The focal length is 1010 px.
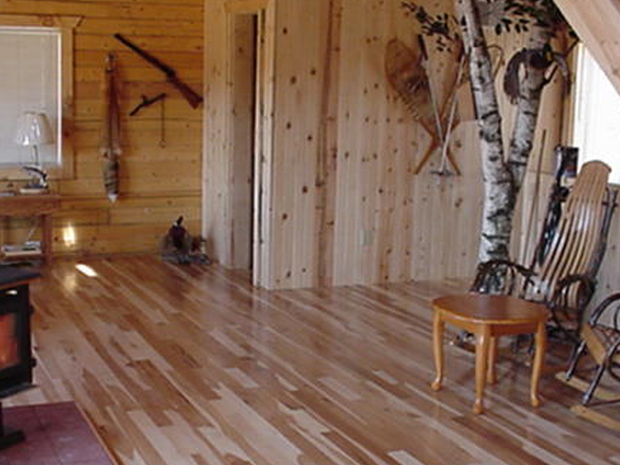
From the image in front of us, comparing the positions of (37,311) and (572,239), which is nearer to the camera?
(572,239)

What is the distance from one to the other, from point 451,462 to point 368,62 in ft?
13.6

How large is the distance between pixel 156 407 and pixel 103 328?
1603 millimetres

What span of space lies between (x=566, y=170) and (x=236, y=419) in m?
2.96

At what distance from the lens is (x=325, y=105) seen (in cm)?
761

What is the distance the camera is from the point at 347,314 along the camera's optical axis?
6913 mm

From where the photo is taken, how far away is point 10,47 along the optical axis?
27.0 feet

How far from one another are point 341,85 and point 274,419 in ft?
11.7

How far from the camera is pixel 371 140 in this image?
7799mm

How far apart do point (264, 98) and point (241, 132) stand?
2.51 ft

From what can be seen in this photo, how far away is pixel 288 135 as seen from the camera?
7.50 metres

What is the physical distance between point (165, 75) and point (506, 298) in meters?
4.54

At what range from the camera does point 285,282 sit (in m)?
7.63

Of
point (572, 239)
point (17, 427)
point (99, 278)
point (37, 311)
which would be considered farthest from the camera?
point (99, 278)

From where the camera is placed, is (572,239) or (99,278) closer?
(572,239)

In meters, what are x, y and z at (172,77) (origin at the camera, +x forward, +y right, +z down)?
(8.76, -1.18, -1.33)

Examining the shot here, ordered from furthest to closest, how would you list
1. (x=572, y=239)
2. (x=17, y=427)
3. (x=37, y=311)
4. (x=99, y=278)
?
(x=99, y=278) > (x=37, y=311) > (x=572, y=239) > (x=17, y=427)

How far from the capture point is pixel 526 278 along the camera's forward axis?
226 inches

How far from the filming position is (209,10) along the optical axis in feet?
28.4

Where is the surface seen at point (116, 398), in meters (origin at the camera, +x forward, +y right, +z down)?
(4.93, -0.95, 0.81)

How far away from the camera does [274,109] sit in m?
7.43

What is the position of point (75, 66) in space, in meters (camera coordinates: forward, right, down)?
(8.46, -1.95, -1.38)

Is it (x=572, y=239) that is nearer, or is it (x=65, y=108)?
(x=572, y=239)
